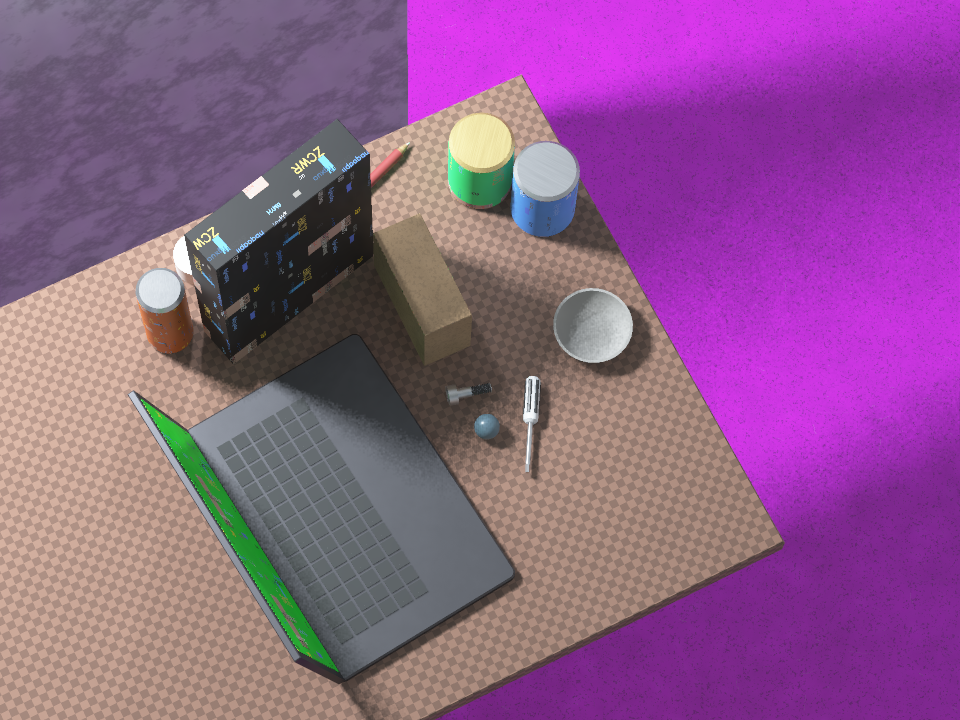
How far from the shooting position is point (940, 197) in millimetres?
4072

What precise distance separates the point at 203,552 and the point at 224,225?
39.1 centimetres

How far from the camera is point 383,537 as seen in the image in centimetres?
297.7

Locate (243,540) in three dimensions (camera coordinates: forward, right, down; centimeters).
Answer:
(287.0, -24.9, 19.0)

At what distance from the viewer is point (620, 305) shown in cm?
306.9

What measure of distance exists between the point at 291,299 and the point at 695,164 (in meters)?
1.21

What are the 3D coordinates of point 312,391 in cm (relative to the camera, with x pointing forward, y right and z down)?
(303.4, -18.7, 3.5)

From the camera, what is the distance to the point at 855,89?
13.551 ft

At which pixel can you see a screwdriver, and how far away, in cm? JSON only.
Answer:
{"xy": [531, 412], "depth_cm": 302.6}

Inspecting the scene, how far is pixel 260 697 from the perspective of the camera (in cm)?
292.6

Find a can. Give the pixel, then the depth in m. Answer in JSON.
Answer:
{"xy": [544, 188], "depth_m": 3.018}

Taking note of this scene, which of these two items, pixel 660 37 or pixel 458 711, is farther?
pixel 660 37

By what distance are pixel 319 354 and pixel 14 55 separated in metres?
0.57

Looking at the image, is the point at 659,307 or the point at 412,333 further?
the point at 659,307

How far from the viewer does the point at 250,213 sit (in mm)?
2814

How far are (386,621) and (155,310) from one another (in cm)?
41.9

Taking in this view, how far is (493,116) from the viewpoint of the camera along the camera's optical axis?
304.7 cm

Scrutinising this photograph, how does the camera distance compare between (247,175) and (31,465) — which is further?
(247,175)

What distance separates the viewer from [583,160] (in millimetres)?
4080
